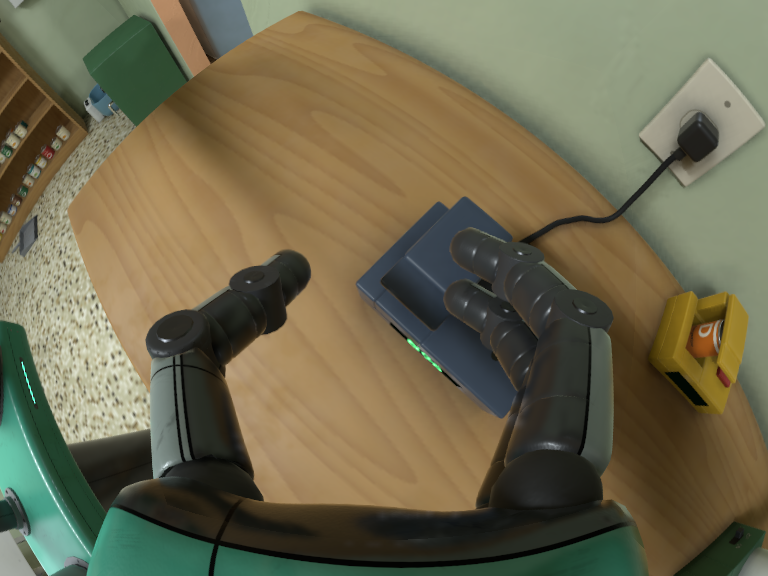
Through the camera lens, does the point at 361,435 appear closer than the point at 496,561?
No

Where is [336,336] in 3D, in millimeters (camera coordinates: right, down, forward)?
(-38, 39, 254)

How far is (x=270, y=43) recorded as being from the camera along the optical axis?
13.57 inches

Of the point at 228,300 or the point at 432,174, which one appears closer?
the point at 228,300

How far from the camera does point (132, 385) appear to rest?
105.1 cm

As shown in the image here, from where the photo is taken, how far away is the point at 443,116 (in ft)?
1.00

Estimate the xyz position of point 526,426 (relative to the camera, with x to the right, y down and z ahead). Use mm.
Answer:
(24, 24, 48)

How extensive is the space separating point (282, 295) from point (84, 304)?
181.5 centimetres

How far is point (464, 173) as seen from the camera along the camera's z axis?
288 mm

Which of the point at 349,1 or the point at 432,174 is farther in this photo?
the point at 349,1

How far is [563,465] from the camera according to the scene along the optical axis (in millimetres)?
37

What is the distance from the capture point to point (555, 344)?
0.204 feet

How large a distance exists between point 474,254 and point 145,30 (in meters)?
1.94

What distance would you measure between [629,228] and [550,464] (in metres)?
0.36

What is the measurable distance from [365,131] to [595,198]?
0.837 feet

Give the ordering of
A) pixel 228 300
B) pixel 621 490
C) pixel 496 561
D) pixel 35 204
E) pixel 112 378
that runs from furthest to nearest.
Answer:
pixel 35 204 > pixel 112 378 > pixel 621 490 > pixel 228 300 > pixel 496 561

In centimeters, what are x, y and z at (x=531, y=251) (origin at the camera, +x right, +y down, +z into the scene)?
(4.9, -1.2, 9.9)

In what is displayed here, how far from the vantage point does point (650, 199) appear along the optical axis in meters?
0.25

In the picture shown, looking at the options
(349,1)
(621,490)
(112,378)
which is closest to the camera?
(621,490)

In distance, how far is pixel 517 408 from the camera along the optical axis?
0.08 m

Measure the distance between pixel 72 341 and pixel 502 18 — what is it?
79.20 inches

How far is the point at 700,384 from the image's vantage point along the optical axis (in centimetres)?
19.8

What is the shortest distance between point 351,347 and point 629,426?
0.28 metres
